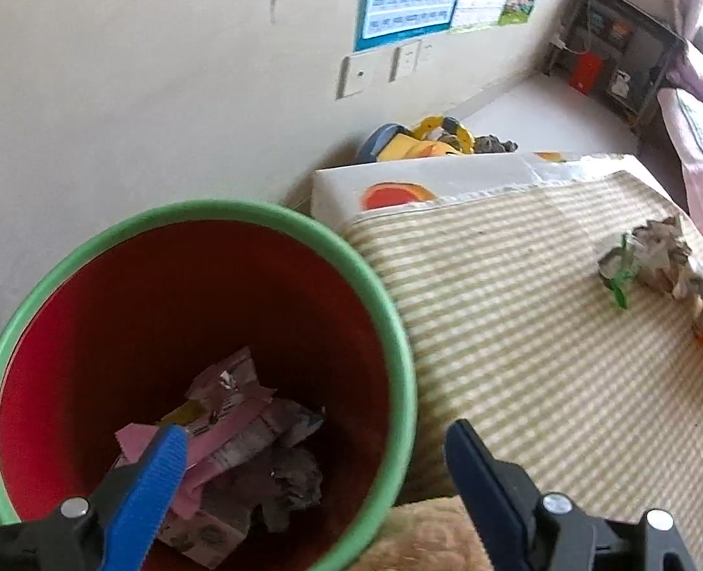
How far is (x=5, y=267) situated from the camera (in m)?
0.32

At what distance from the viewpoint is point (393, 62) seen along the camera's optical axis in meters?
0.74

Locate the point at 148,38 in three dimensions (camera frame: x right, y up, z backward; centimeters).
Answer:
(-20.5, 26.9, -31.8)

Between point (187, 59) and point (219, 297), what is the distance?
0.31 meters

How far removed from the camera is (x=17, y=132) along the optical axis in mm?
254

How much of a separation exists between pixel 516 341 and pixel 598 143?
5.995 ft

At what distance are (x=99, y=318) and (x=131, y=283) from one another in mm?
35

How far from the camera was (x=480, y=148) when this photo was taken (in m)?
1.10

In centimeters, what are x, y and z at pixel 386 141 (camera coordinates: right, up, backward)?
(7.6, 30.2, -79.2)

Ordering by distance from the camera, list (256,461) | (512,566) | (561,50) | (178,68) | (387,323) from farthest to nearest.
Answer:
(561,50) > (178,68) > (256,461) > (387,323) > (512,566)

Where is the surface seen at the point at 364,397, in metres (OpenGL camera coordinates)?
(0.008, -0.064, -0.223)

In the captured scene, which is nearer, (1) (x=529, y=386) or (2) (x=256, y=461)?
(1) (x=529, y=386)

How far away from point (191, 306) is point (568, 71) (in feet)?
8.47

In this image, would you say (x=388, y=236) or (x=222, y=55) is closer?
(x=388, y=236)

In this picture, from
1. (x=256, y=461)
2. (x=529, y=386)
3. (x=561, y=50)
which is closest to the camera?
(x=529, y=386)

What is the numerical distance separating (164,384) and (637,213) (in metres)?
0.56

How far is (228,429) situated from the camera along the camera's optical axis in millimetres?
253

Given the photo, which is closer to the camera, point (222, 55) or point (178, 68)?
point (178, 68)

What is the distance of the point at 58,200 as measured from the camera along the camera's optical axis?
13.54 inches

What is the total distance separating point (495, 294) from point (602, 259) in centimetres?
13.3

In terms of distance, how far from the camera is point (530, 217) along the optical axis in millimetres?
332

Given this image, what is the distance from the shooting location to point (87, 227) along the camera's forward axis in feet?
1.32

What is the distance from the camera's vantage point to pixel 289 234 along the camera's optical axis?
0.23 metres
